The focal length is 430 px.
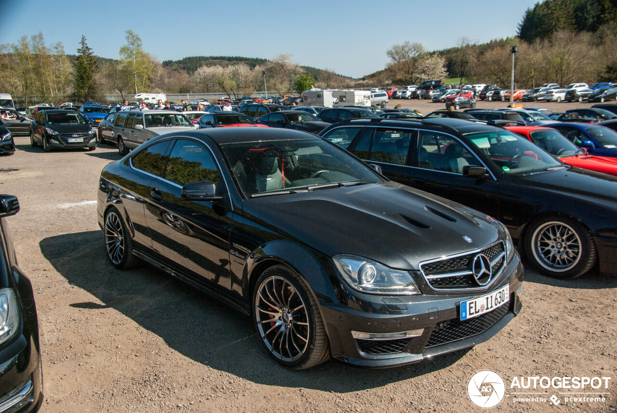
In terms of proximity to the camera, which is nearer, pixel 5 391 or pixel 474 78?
pixel 5 391

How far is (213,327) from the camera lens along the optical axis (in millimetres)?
3646

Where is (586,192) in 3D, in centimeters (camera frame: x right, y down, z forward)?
(298, -15, 466)

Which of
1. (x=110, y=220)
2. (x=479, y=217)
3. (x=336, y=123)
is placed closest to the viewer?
(x=479, y=217)

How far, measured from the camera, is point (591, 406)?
8.73 ft

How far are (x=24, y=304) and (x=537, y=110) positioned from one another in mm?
22760

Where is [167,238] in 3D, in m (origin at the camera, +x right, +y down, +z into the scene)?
(-1.30, 0.30, 4.00)

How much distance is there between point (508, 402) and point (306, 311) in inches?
53.9

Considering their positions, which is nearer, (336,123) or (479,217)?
(479,217)

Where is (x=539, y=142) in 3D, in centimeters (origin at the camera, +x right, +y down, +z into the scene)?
(411, -114, 773)

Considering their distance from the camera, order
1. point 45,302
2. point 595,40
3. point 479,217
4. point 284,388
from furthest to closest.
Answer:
point 595,40 > point 45,302 > point 479,217 > point 284,388

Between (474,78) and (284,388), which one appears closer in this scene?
(284,388)

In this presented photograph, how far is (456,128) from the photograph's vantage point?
5.75 meters

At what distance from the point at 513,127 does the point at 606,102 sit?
3927 cm

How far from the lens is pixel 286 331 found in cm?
301

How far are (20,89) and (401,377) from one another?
263ft

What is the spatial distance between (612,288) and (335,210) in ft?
10.9

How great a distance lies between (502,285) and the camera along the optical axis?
3014 millimetres

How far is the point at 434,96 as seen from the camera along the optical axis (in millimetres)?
56875

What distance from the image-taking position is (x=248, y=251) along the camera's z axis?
3.14 m

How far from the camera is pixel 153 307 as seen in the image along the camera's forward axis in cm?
402

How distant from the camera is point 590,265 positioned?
177 inches

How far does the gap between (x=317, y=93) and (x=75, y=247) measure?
40856 millimetres
